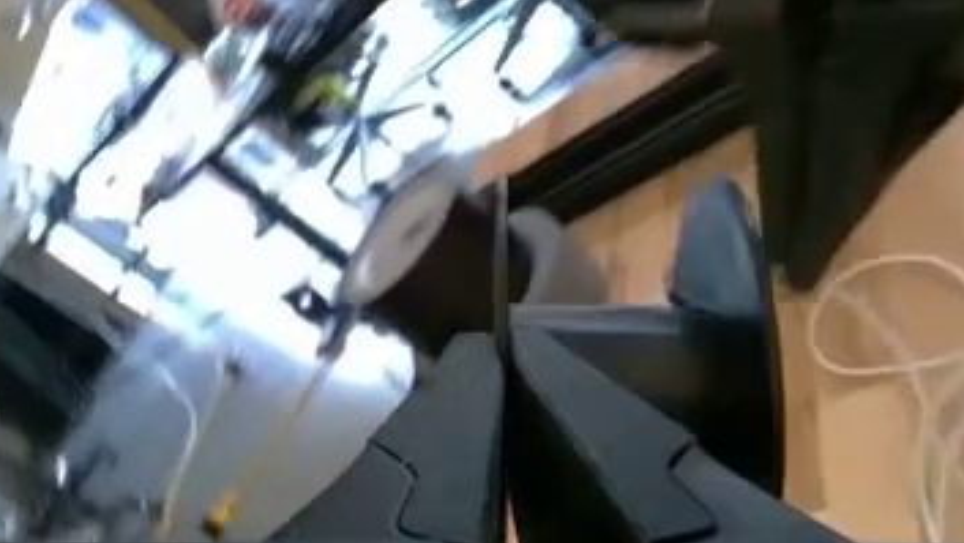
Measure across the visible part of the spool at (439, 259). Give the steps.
True span ≈ 10.0 cm
Opposite edges: (399, 331), (477, 194)
Span in the image = √((477 - 399)² + (331 - 194)²) = 158 px
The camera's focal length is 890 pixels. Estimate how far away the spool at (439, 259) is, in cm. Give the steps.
Distance from the camera = focal length × true span / span in the image = 890 × 10.0 / 158 = 56.3 cm
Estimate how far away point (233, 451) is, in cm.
317.1
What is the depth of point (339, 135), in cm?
375.2
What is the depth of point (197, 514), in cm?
307.0
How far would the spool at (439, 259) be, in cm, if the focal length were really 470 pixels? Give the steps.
Distance from the camera = focal length × true span / span in the image = 470 × 10.0 / 158 = 29.7 cm
